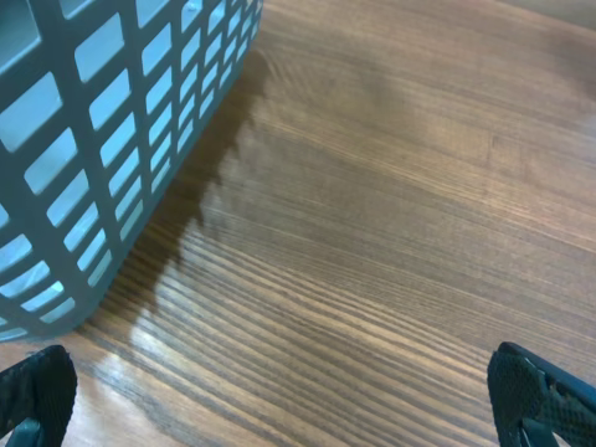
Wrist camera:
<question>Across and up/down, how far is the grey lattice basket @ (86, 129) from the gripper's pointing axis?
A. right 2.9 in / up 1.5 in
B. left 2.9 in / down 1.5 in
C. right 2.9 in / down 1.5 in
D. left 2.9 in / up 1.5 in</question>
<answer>D. left 2.9 in / up 1.5 in</answer>
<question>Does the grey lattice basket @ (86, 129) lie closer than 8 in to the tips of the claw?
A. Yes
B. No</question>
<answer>A. Yes</answer>
